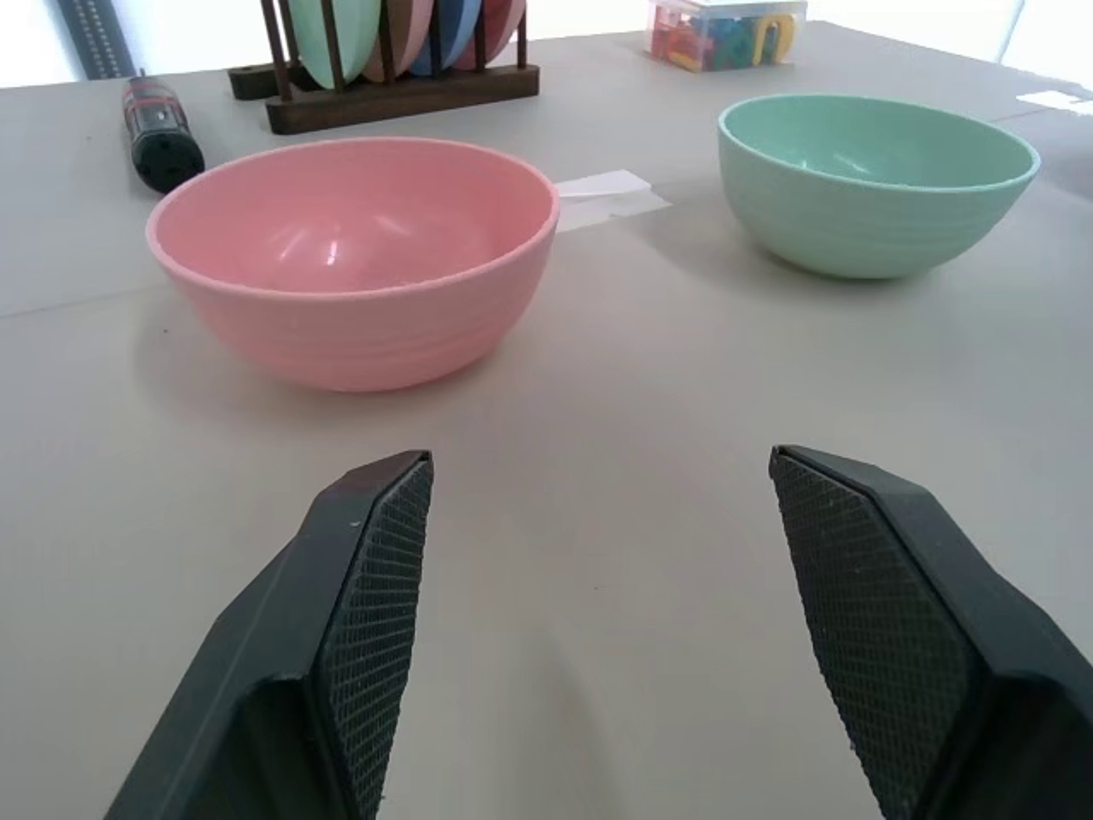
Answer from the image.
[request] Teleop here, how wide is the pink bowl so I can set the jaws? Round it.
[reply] The span of the pink bowl from edge to edge is 0.12 meters.
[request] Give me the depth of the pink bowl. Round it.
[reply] The scene depth at the pink bowl is 0.30 meters.
